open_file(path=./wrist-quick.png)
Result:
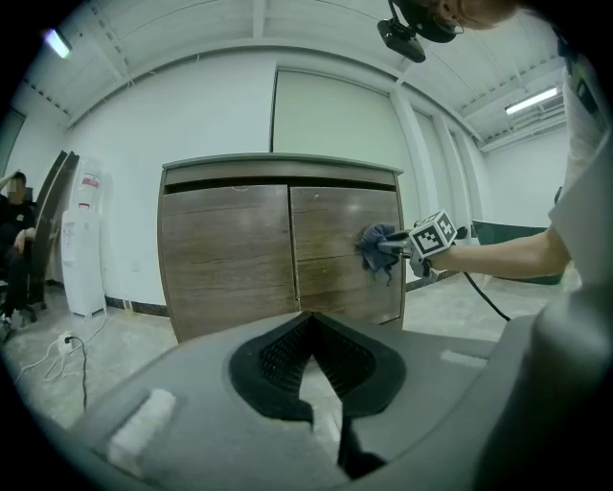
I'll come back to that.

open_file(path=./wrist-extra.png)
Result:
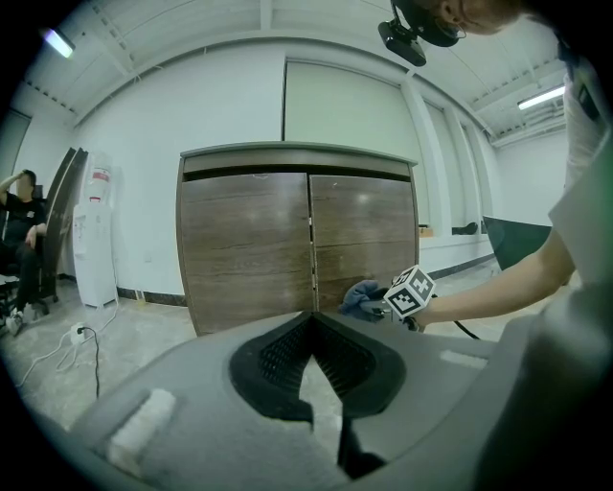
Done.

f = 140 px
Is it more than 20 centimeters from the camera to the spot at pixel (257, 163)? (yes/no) Yes
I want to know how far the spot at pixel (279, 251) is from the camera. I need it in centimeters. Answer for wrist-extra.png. 37.0 centimeters
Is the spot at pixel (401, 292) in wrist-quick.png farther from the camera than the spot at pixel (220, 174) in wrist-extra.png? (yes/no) Yes
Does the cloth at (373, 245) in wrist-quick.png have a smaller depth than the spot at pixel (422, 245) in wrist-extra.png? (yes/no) Yes
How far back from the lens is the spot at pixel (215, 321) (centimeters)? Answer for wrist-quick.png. 32.5 centimeters
